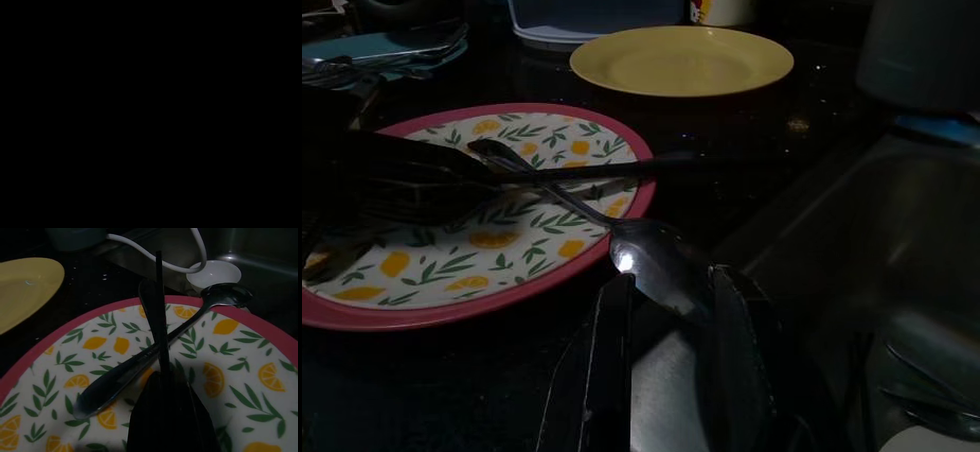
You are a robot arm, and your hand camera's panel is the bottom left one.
From where this photo was taken, how far away is point (86, 307)?

8.5 inches

At what distance from the camera does point (283, 336) appear?

5.2 inches

Q: distance between point (106, 400) and point (134, 315)?

3.5 inches

Can you tell how far point (78, 326) is from the camera?

6.9 inches

please estimate depth for point (87, 288)

9.7 inches

Which would the camera see as farther away: point (134, 315) or point (280, 383)?

point (134, 315)

